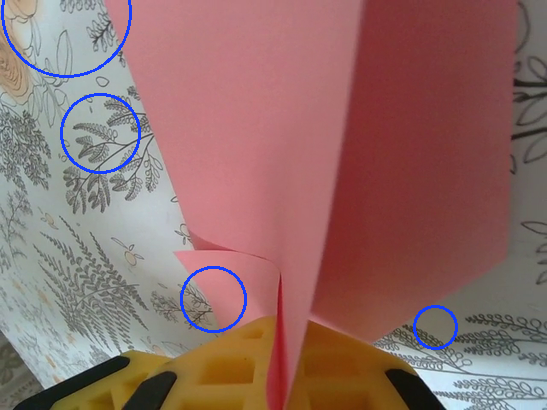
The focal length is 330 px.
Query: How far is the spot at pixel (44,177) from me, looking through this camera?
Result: Looks like 17.1 centimeters.
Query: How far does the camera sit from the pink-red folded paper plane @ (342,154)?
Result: Close to 7.3 centimeters.
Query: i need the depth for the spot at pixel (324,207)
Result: Roughly 8.1 centimeters.
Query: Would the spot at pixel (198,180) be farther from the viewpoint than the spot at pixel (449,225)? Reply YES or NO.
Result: YES
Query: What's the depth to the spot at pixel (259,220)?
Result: The depth is 9.8 centimeters.
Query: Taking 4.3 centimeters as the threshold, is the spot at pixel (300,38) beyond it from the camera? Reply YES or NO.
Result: YES
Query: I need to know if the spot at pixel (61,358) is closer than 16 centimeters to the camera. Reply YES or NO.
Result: NO
